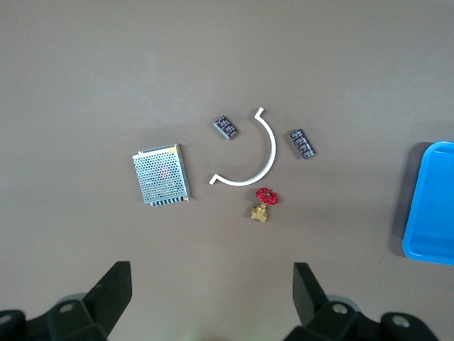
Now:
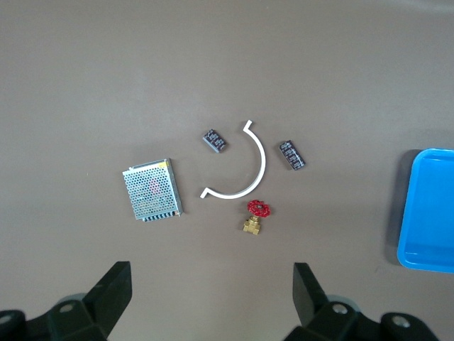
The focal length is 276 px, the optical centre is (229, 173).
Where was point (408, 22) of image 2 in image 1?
[426, 11]
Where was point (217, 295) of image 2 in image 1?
[222, 281]
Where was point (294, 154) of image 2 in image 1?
[304, 143]
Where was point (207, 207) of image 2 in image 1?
[215, 193]
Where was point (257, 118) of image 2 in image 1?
[268, 106]
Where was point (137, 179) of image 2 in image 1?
[146, 163]
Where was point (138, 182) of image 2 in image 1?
[148, 166]
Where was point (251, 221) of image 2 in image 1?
[259, 208]
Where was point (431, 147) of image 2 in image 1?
[442, 140]
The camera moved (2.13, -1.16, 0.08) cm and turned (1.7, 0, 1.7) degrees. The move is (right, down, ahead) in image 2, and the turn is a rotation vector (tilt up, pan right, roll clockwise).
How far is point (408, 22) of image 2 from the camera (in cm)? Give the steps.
In image 1: (426, 11)
Lens distortion: small
Corrected for the turn = (426, 11) rotated by (-1.7, 0, -1.7) degrees = (418, 16)
Parallax in x = 418 - 408 = 10 px
Pixels from centre = 418 - 229 = 189 px
Depth = (focal length * move right - pixels from centre * move ahead) / parallax = (276 * 2.13 - 189 * 0.08) / 10 = (587.88 - 15.12) / 10 = 572.76 / 10 = 57.3 cm
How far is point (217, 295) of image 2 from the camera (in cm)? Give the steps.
In image 1: (222, 281)
Lens distortion: small
Corrected for the turn = (222, 281) rotated by (-1.7, 0, -1.7) degrees = (225, 291)
Parallax in x = 225 - 217 = 8 px, too small to triangulate
Estimated depth ~ 66.1 cm
